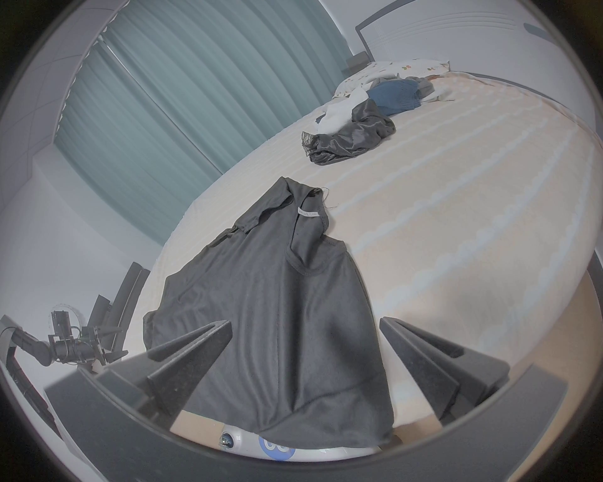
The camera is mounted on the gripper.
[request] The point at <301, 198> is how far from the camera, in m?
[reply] 0.294 metres.
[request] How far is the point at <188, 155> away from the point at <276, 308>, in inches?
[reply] 73.2 inches.
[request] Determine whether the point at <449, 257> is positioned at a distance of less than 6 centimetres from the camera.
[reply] No.
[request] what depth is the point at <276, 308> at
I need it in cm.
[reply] 19.1 centimetres.
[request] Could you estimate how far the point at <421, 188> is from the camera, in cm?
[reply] 18.3 centimetres.
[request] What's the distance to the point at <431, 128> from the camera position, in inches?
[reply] 9.5 inches.
